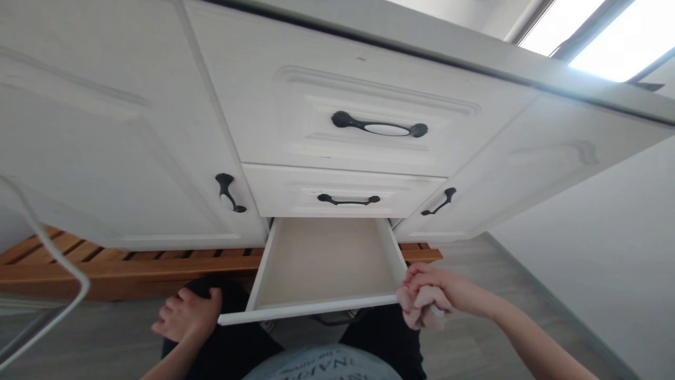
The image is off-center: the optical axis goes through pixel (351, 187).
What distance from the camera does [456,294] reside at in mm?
262

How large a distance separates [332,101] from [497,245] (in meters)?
1.76

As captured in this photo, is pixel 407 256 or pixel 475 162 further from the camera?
pixel 407 256

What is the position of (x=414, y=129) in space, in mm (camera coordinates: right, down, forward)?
(87, -106, 225)

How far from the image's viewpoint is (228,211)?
14.15 inches

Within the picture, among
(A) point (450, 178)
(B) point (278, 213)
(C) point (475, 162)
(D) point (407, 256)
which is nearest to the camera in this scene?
(C) point (475, 162)

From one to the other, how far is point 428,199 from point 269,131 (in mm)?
388

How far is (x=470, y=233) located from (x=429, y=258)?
9.05 inches

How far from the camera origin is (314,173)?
0.29m

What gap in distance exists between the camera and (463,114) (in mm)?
229

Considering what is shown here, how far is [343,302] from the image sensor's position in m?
0.31

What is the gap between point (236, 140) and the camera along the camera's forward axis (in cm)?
22.6

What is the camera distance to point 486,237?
4.197ft

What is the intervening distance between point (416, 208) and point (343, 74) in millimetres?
407

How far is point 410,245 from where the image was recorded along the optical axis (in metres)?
0.73

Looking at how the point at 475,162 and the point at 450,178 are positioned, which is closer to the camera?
the point at 475,162

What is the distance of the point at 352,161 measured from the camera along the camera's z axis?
277 mm

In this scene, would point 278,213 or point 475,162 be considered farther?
point 278,213

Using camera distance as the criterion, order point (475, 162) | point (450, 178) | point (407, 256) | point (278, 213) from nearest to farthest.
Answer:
point (475, 162) → point (450, 178) → point (278, 213) → point (407, 256)

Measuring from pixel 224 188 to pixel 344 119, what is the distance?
0.25 meters

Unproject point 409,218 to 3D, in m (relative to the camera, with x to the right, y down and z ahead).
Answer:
(0.173, 0.123, 0.489)

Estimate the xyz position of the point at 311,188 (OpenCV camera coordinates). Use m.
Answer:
(-0.079, 0.003, 0.328)

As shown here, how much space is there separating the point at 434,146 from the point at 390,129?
0.11 m
